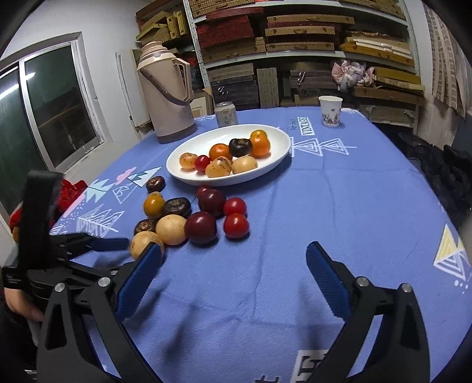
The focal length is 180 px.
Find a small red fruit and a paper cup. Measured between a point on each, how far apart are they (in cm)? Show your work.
Small red fruit: pixel (235, 205), depth ~ 23.1 cm
Paper cup: pixel (330, 104), depth ~ 40.6 cm
Gap across the image ~ 37.5 cm
Depth gap = 40.6 - 23.1 = 17.5 cm
Total distance = sqrt(gap across the image**2 + depth gap**2) = sqrt(37.5**2 + 17.5**2) = 41.4 cm
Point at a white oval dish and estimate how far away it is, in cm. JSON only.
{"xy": [199, 145], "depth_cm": 44.2}
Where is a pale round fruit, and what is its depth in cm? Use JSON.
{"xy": [169, 228], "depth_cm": 21.1}
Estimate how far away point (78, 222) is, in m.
0.32
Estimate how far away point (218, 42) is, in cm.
102.3
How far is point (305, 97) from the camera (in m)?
1.19
